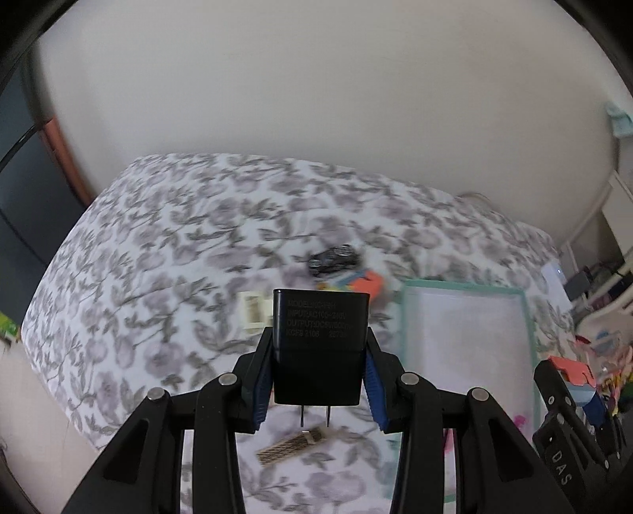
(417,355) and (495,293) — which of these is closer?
(417,355)

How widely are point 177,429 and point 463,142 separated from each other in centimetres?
56.2

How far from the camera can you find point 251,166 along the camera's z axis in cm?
49.9

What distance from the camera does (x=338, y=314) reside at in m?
0.10

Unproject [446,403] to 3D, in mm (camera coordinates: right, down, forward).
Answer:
(46, 46, 66)

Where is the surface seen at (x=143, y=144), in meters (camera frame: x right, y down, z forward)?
(-0.588, -0.433, 0.587)

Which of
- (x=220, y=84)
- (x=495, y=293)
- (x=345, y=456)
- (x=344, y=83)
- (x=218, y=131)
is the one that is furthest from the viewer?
(x=218, y=131)

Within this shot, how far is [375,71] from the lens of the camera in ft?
1.05

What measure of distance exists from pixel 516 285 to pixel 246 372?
46.4cm

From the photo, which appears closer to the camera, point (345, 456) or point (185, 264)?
point (345, 456)

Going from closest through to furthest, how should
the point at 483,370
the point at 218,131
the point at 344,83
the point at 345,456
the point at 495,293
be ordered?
the point at 345,456 → the point at 483,370 → the point at 495,293 → the point at 344,83 → the point at 218,131

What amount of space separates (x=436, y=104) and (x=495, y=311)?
38.2 cm

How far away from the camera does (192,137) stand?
0.54 m

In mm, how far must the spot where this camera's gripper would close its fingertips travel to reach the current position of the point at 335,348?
34

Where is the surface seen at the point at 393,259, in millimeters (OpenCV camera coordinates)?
(119, -18, 360)

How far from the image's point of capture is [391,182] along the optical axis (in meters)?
0.46

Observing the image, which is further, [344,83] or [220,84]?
[220,84]

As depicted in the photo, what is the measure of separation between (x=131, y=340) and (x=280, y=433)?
0.26 meters

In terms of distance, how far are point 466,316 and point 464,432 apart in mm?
303

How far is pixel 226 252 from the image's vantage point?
1.199 ft

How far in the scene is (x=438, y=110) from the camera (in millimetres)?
342

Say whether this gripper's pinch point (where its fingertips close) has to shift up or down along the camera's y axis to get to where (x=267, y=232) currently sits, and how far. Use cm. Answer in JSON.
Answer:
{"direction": "up", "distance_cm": 9.9}

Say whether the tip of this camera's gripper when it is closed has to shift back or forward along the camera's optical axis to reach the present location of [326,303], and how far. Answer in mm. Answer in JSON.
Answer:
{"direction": "back", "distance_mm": 31}

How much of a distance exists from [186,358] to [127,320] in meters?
0.14

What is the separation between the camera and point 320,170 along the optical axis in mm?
479

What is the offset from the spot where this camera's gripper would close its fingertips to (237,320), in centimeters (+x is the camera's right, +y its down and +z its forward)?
(-10.4, 3.0, 17.9)

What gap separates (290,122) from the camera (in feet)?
1.50
